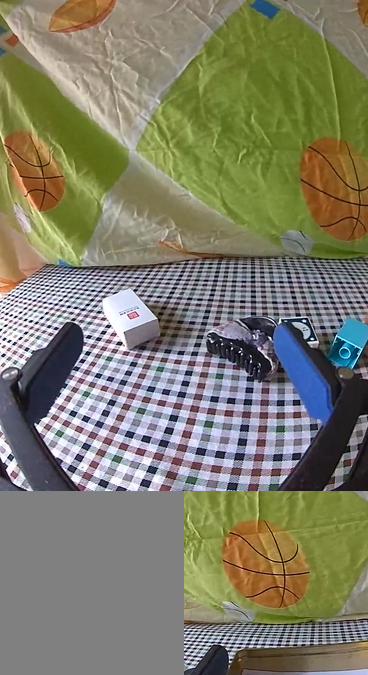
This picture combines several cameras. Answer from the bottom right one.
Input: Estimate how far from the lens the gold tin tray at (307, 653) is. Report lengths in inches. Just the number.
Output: 10.1
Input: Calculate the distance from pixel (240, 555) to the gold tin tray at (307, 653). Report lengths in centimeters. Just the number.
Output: 21.1
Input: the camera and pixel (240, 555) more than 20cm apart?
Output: Yes.
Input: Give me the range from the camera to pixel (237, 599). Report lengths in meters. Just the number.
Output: 0.403
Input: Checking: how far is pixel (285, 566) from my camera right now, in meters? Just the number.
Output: 0.382
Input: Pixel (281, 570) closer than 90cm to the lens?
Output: Yes.
